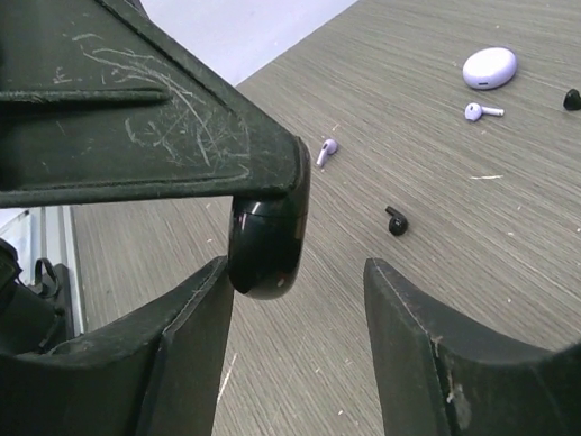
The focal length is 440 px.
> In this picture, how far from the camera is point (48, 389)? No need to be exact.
2 inches
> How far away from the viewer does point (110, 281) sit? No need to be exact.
19 inches
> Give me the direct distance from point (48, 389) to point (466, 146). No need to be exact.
15 inches
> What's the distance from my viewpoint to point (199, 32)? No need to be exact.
26 inches
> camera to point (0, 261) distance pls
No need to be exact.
15 inches
